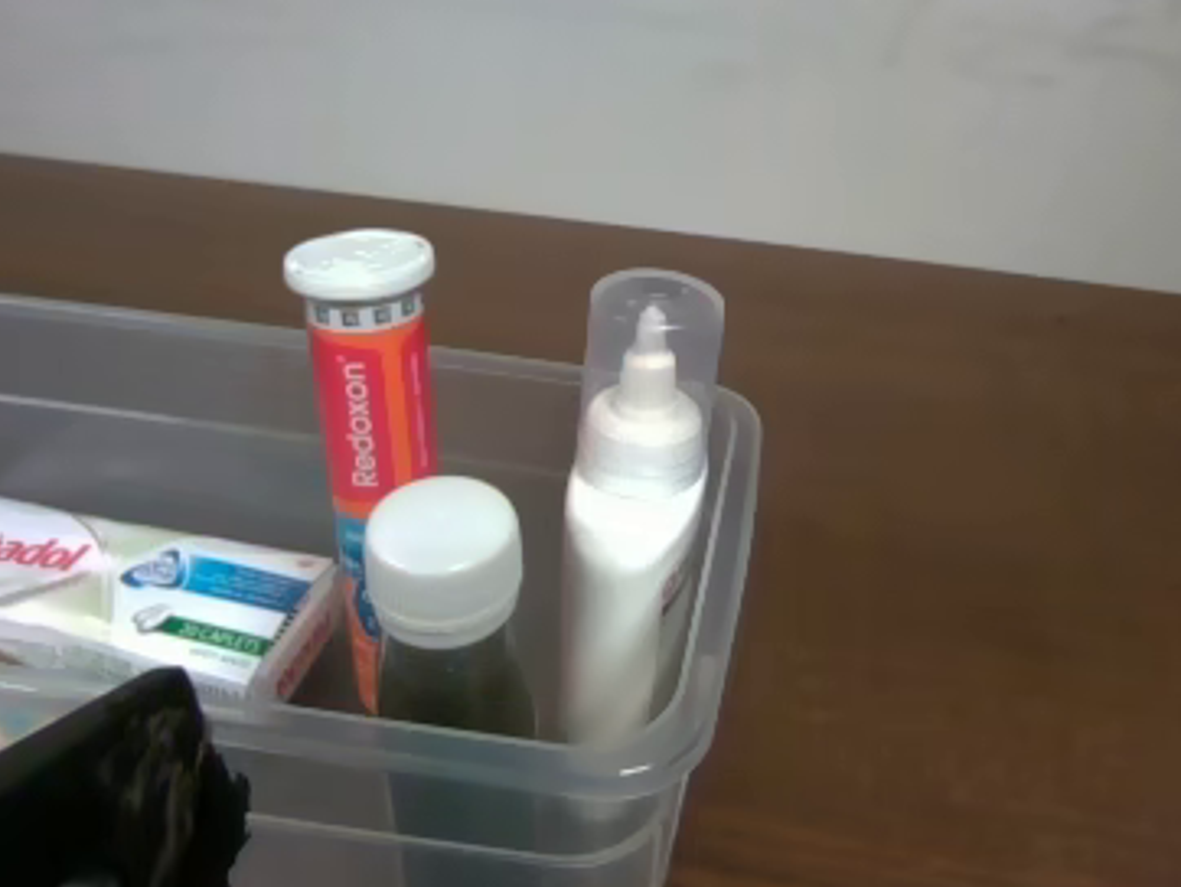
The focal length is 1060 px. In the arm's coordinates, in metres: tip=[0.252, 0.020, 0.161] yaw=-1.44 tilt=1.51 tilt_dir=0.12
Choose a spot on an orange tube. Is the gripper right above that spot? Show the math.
Orange tube: pixel (360, 412)
Going straight down, the gripper lands: below the image
Error right in the image ≈ -0.082 m
Error up in the image ≈ 0.149 m
Image right, in the arm's axes = (cos(yaw), sin(yaw)) = (cos(-1.44), sin(-1.44)) = (0.130, -0.991)
Image up, in the arm's axes = (-sin(yaw), cos(yaw)) = (0.991, 0.130)
Move = error right · image right + error up · image up = -0.082 · (0.130, -0.991) + 0.149 · (0.991, 0.130) = (0.137, 0.101) m
Target = tip + move = (0.252, 0.020) + (0.137, 0.101) = (0.389, 0.121) m
Length of the move = √(0.137² + 0.101²) = 0.170 m
Lined up (within 0.02 m)? 0.170 ≥ 0.02, so no
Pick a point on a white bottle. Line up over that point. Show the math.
White bottle: pixel (634, 523)
Going straight down, the gripper lands: below the image
Error right in the image ≈ -0.013 m
Error up in the image ≈ 0.122 m
Image right, in the arm's axes = (cos(yaw), sin(yaw)) = (cos(-1.44), sin(-1.44)) = (0.130, -0.991)
Image up, in the arm's axes = (-sin(yaw), cos(yaw)) = (0.991, 0.130)
Move = error right · image right + error up · image up = -0.013 · (0.130, -0.991) + 0.122 · (0.991, 0.130) = (0.119, 0.029) m
Target = tip + move = (0.252, 0.020) + (0.119, 0.029) = (0.371, 0.049) m
Length of the move = √(0.119² + 0.029²) = 0.122 m
Already lined up (within 0.02 m)? 0.122 ≥ 0.02, so no
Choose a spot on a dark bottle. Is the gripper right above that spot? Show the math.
Dark bottle: pixel (438, 611)
Going straight down, the gripper lands: below the image
Error right in the image ≈ -0.048 m
Error up in the image ≈ 0.085 m
Image right, in the arm's axes = (cos(yaw), sin(yaw)) = (cos(-1.44), sin(-1.44)) = (0.130, -0.991)
Image up, in the arm's axes = (-sin(yaw), cos(yaw)) = (0.991, 0.130)
Move = error right · image right + error up · image up = -0.048 · (0.130, -0.991) + 0.085 · (0.991, 0.130) = (0.078, 0.059) m
Target = tip + move = (0.252, 0.020) + (0.078, 0.059) = (0.330, 0.079) m
Length of the move = √(0.078² + 0.059²) = 0.098 m
Lined up (within 0.02 m)? 0.098 ≥ 0.02, so no
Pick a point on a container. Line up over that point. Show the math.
Container: pixel (301, 774)
Going straight down, the gripper lands: below the image
Error right in the image ≈ -0.068 m
Error up in the image ≈ 0.062 m
Image right, in the arm's axes = (cos(yaw), sin(yaw)) = (cos(-1.44), sin(-1.44)) = (0.130, -0.991)
Image up, in the arm's axes = (-sin(yaw), cos(yaw)) = (0.991, 0.130)
Move = error right · image right + error up · image up = -0.068 · (0.130, -0.991) + 0.062 · (0.991, 0.130) = (0.053, 0.075) m
Target = tip + move = (0.252, 0.020) + (0.053, 0.075) = (0.305, 0.095) m
Length of the move = √(0.053² + 0.075²) = 0.092 m
Already lined up (within 0.02 m)? 0.092 ≥ 0.02, so no
